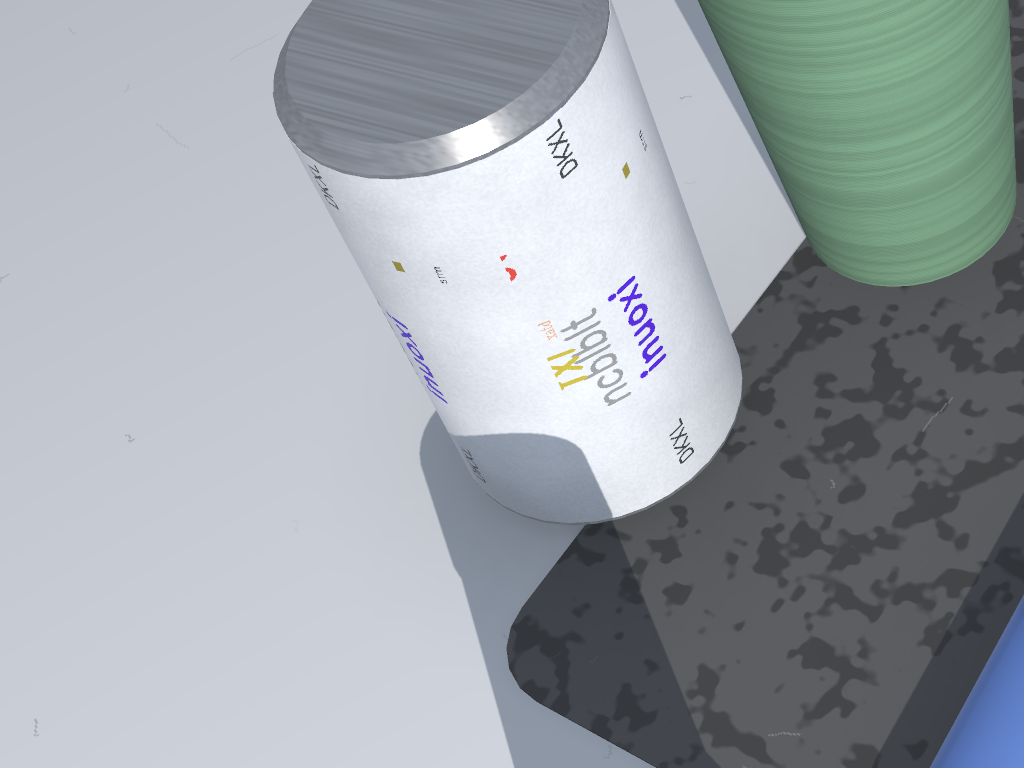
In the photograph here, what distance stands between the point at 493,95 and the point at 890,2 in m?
0.083

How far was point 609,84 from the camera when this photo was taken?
0.405 meters

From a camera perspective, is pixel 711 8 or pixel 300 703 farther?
pixel 300 703

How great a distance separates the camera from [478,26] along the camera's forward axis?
407mm

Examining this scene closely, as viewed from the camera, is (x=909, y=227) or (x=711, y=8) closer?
(x=711, y=8)

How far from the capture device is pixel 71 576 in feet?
1.709

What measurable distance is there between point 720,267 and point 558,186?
0.121 metres

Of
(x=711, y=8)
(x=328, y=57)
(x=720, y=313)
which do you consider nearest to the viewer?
(x=328, y=57)

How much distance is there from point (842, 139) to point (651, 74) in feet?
0.385

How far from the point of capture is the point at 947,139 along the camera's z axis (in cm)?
45.9

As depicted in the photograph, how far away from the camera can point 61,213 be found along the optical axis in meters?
0.601

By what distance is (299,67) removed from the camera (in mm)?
415

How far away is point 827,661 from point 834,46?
0.402ft

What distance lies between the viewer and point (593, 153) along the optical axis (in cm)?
40.7

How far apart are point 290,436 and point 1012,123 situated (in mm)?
181

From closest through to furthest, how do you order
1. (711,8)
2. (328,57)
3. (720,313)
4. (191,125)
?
1. (328,57)
2. (711,8)
3. (720,313)
4. (191,125)

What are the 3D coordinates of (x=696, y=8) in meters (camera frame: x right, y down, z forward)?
(0.048, -0.097, 0.575)

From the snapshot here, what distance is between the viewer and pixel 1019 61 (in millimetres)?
529

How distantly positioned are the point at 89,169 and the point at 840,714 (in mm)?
278

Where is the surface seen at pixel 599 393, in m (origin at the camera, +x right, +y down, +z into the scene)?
(0.018, 0.002, 0.446)

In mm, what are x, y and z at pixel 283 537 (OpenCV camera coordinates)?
(-52, 35, 509)

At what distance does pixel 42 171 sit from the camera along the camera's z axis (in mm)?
614

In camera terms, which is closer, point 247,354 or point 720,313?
point 720,313
